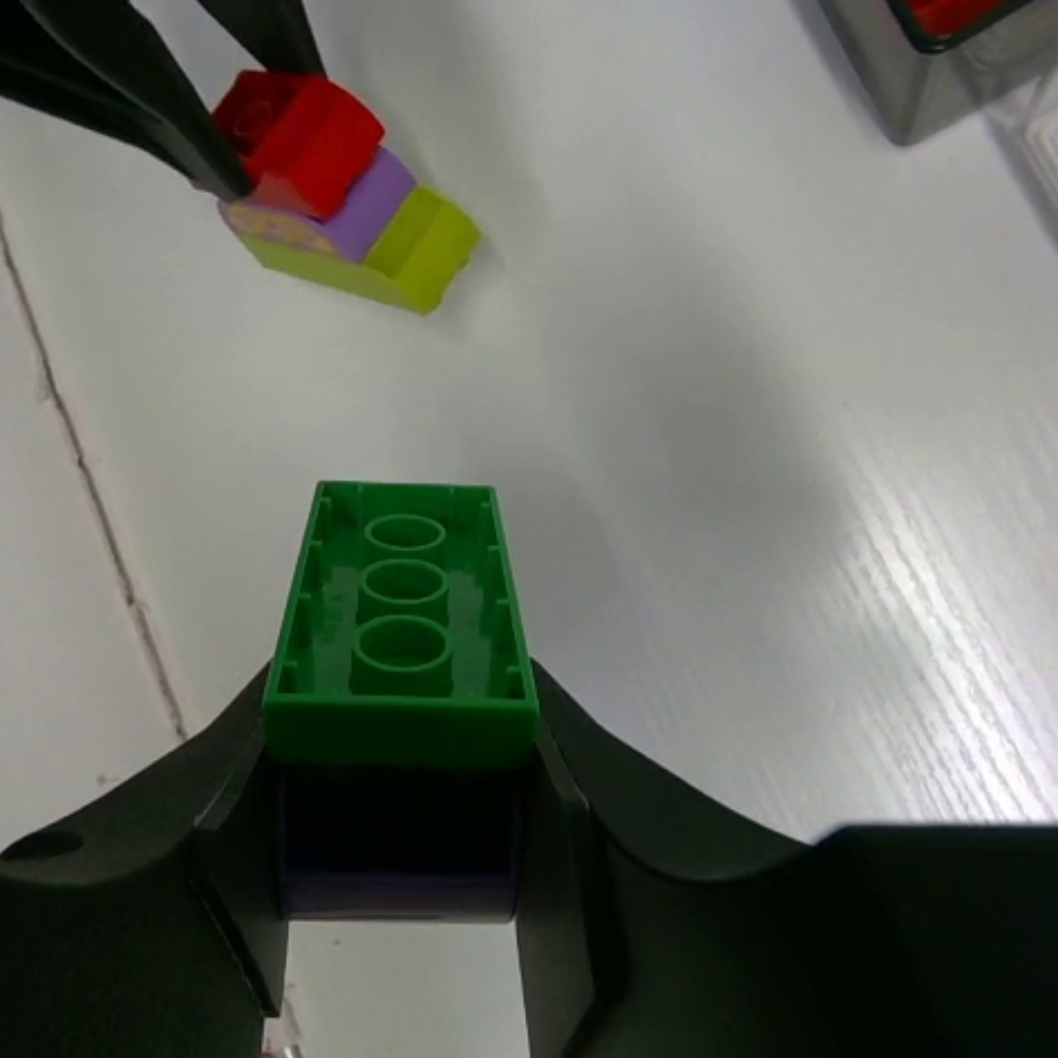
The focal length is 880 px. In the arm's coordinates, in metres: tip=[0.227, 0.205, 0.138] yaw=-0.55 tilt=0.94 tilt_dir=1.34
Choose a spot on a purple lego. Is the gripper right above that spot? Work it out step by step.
Purple lego: at (343, 235)
Where the gripper would land: (587, 621)
Error right in the picture ≈ -0.052 m
Error up in the picture ≈ 0.111 m
Picture right, in the arm's axes = (cos(yaw), sin(yaw)) = (cos(-0.55), sin(-0.55)) = (0.853, -0.523)
Picture up, in the arm's axes = (-sin(yaw), cos(yaw)) = (0.523, 0.853)
Move = error right × picture right + error up × picture up = -0.052 × (0.853, -0.523) + 0.111 × (0.523, 0.853) = (0.014, 0.122) m
Target = tip + move = (0.227, 0.205) + (0.014, 0.122) = (0.241, 0.327) m
Distance to move = √(0.014² + 0.122²) = 0.123 m
Lined up (within 0.02 m)? 0.123 ≥ 0.02, so no
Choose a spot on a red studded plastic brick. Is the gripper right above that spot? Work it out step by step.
Red studded plastic brick: at (303, 135)
Where the gripper would land: (587, 621)
Error right in the picture ≈ -0.056 m
Error up in the picture ≈ 0.133 m
Picture right, in the arm's axes = (cos(yaw), sin(yaw)) = (cos(-0.55), sin(-0.55)) = (0.853, -0.523)
Picture up, in the arm's axes = (-sin(yaw), cos(yaw)) = (0.523, 0.853)
Move = error right × picture right + error up × picture up = -0.056 × (0.853, -0.523) + 0.133 × (0.523, 0.853) = (0.022, 0.143) m
Target = tip + move = (0.227, 0.205) + (0.022, 0.143) = (0.249, 0.348) m
Distance to move = √(0.022² + 0.143²) = 0.145 m
Lined up (within 0.02 m)? 0.145 ≥ 0.02, so no
